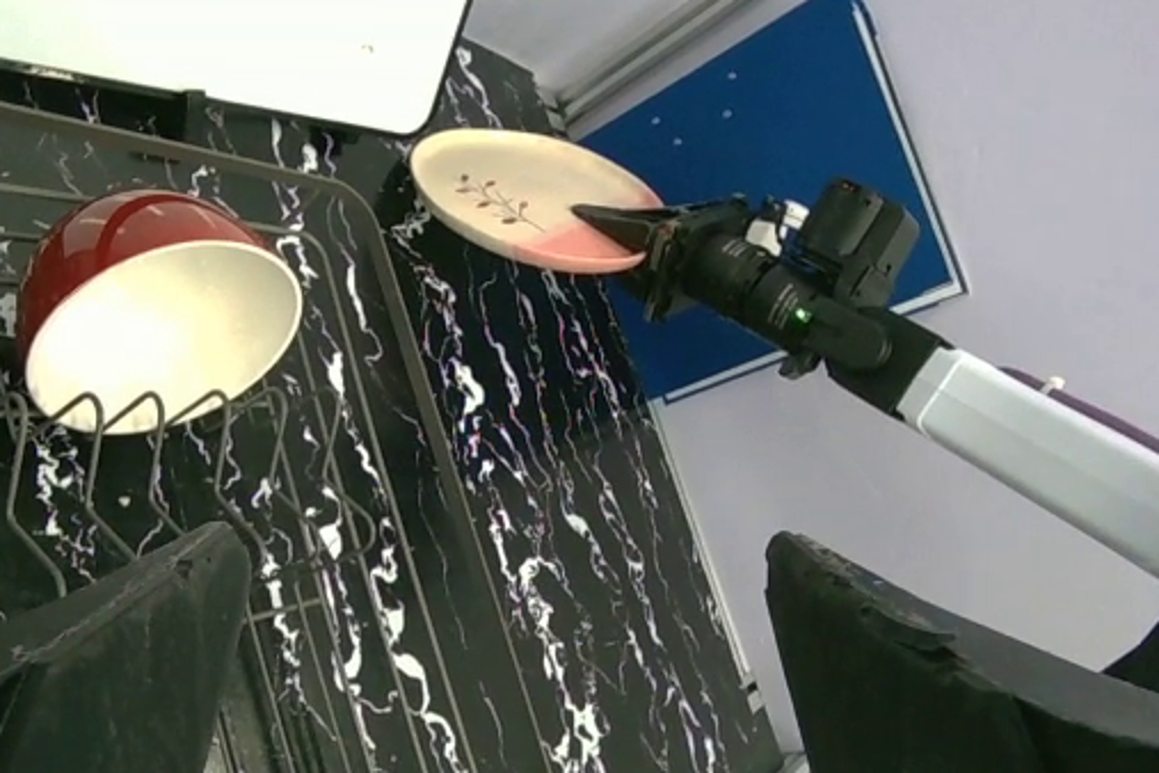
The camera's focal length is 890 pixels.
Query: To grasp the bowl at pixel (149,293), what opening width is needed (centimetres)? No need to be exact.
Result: 11 cm
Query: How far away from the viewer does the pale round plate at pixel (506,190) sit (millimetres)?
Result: 703 mm
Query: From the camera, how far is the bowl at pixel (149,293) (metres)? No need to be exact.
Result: 0.34 m
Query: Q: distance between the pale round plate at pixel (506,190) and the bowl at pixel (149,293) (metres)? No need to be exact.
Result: 0.41 m
